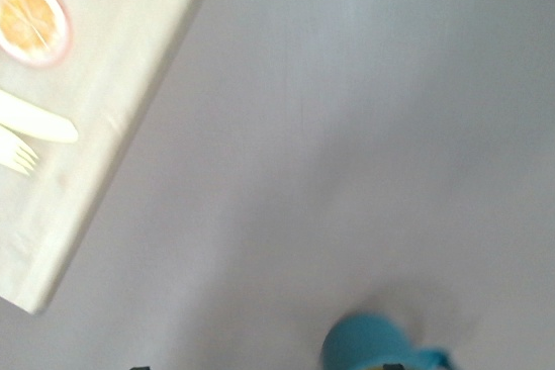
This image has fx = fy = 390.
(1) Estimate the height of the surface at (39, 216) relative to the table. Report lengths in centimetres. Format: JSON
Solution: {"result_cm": 1.9}
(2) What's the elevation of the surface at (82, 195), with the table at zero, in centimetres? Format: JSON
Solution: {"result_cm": 1.7}
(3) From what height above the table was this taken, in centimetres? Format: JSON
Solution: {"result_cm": 32.8}
